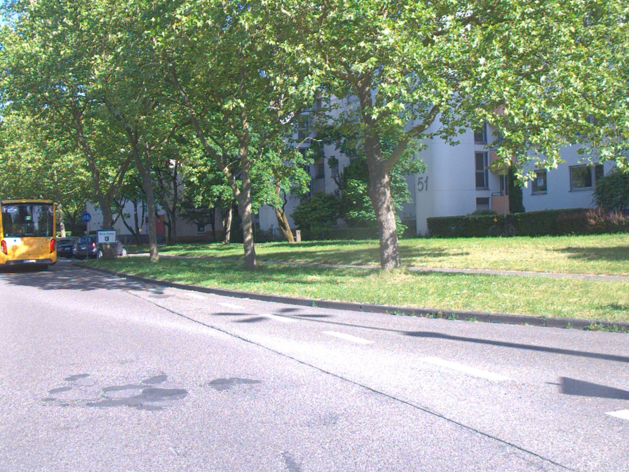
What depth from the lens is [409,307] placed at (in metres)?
13.7

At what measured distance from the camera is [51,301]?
17338 mm

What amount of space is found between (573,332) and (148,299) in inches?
414

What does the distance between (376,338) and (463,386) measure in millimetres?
3336

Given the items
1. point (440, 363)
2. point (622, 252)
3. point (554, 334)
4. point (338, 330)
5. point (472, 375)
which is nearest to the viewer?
point (472, 375)

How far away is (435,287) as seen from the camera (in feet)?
51.6

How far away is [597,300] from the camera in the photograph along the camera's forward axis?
490 inches

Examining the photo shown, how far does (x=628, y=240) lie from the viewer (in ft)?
82.7

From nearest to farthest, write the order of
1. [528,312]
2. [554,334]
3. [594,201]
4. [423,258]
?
1. [554,334]
2. [528,312]
3. [423,258]
4. [594,201]

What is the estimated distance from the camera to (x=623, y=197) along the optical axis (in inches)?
1365

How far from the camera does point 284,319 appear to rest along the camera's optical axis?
12.7 metres

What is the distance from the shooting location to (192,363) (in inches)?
331

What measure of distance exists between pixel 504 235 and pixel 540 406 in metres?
27.0

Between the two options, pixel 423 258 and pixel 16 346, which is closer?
pixel 16 346

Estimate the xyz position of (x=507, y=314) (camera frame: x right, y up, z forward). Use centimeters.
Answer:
(331, -129, 1221)

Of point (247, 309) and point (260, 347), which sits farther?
point (247, 309)

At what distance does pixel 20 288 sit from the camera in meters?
22.3

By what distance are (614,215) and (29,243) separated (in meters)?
26.5

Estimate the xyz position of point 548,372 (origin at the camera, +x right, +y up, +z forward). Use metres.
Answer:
(2.48, -1.38, 7.58)

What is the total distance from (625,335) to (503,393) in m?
4.51

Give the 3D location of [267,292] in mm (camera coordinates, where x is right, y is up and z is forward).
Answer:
(-1143, -1312, 17127)

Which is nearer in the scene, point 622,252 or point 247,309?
point 247,309

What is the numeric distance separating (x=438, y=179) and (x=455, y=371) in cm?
3620
